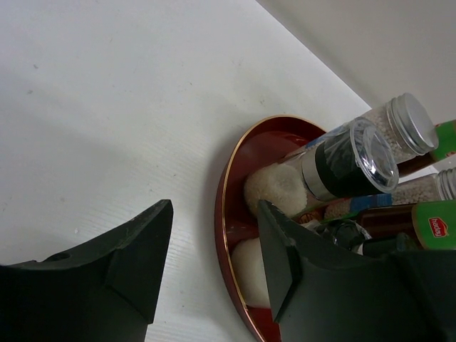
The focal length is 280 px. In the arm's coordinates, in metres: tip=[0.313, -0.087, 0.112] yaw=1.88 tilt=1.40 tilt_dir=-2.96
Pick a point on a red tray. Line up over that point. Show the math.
Red tray: at (276, 135)
Going straight down, the gripper lands at: (143, 241)
Gap right in the image ≈ 0.156 m
Gap up in the image ≈ 0.159 m
Image right, in the arm's axes = (cos(yaw), sin(yaw)) = (cos(1.88), sin(1.88)) = (-0.304, 0.953)
Image up, in the arm's axes = (-sin(yaw), cos(yaw)) = (-0.953, -0.304)
Move = gap right × image right + gap up × image up = 0.156 × (-0.304, 0.953) + 0.159 × (-0.953, -0.304) = (-0.199, 0.100) m
Target = tip + move = (0.313, -0.087) + (-0.199, 0.100) = (0.114, 0.013) m
Distance to move = √((-0.199)² + 0.100²) = 0.223 m
Lined up to begin with (within 0.02 m)? 0.223 ≥ 0.02, so no
